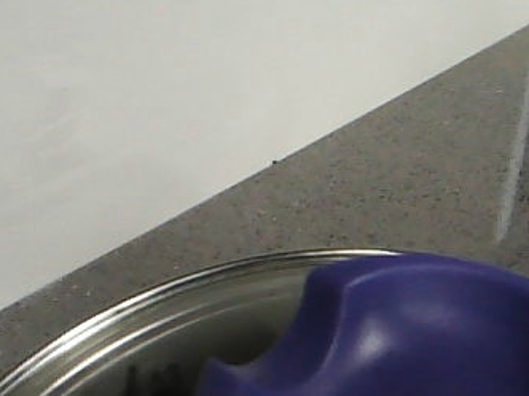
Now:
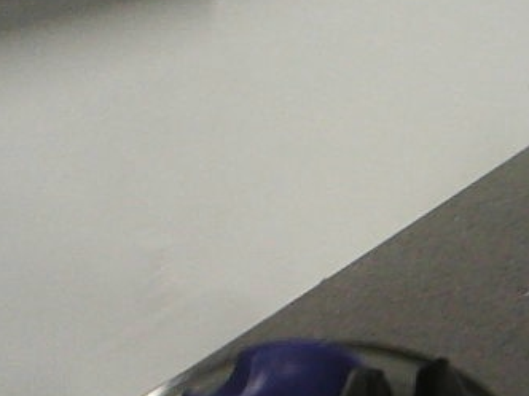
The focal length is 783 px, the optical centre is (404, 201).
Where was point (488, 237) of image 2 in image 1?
[478, 131]
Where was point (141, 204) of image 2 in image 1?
[41, 15]
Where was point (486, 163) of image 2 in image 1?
[473, 43]
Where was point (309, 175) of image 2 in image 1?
[277, 19]
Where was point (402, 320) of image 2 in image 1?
[380, 222]
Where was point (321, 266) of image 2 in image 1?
[274, 144]
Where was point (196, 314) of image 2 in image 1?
[110, 188]
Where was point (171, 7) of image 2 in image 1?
out of view
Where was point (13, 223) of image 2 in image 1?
out of view
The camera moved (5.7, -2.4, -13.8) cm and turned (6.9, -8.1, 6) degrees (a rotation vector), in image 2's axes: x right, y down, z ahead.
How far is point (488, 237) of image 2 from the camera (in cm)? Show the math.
Match in image 1: (478, 131)
Lens distortion: small
Without the rotation = (478, 131) rotated by (-6.9, 8.1, -6) degrees = (588, 212)
Parallax in x = 588 - 488 = 100 px
Pixels from centre = 588 - 404 = 184 px
Depth = (focal length * move right - pixels from centre * move ahead) / parallax = (783 * 5.7 - 184 * (-13.8)) / 100 = (4463.1 - (-2539.2)) / 100 = 7002.3 / 100 = 70.0 cm
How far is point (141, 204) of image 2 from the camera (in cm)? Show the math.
Match in image 1: (41, 15)
Lens distortion: small
Without the rotation = (41, 15) rotated by (-6.9, 8.1, -6) degrees = (162, 150)
Parallax in y = 150 - 204 = -54 px
Pixels from centre = 150 - 201 = -51 px
Depth = (focal length * move down - pixels from centre * move ahead) / parallax = (783 * (-2.4) - (-51) * (-13.8)) / (-54) = (-1879.2 - 703.8) / (-54) = -2583 / (-54) = 47.8 cm
